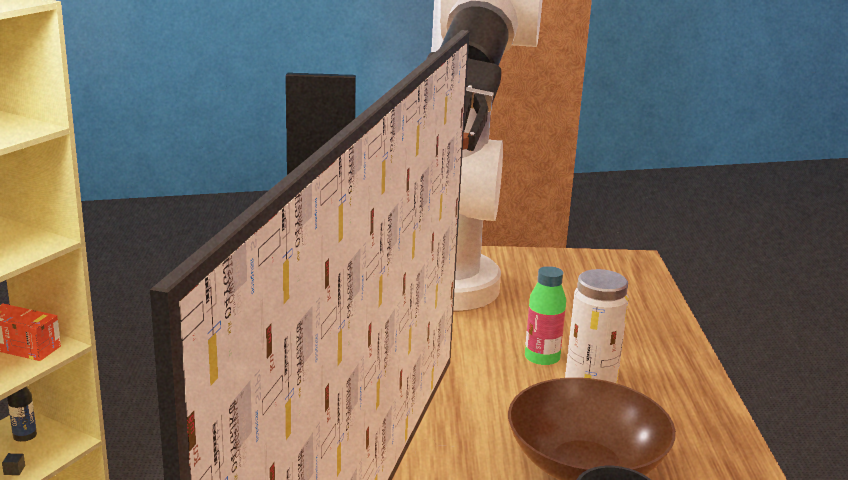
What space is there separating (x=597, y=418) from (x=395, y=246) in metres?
0.458

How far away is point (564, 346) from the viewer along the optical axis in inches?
50.87

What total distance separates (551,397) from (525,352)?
154mm

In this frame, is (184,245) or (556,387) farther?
(184,245)

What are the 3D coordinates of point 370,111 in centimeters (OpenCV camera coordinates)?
(-3.4, -8.3, 65.6)

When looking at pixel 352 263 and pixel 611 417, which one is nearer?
pixel 352 263

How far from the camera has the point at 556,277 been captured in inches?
47.61

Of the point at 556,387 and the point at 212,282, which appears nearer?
the point at 212,282

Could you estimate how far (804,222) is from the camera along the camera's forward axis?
4.249 meters

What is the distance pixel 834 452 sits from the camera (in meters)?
2.729

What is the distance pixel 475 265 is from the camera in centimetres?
138.7

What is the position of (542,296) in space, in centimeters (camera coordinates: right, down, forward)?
(14.1, 6.7, 121.7)

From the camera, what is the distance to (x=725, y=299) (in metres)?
3.553

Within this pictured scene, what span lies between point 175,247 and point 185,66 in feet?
2.518

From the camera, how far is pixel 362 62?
13.874ft

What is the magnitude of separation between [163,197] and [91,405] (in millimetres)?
2120

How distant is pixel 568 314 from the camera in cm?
137.3
